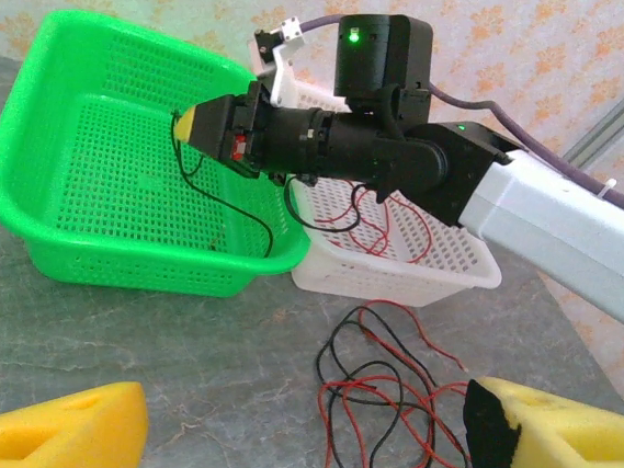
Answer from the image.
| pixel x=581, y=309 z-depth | 790 mm |
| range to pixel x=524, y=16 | 638 mm |
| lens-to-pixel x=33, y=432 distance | 70 mm |
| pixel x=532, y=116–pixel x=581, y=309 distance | 360 mm |
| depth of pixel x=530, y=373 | 590 mm |
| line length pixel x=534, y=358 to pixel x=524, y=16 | 494 mm |
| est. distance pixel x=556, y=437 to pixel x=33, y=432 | 84 mm |
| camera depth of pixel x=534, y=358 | 617 mm |
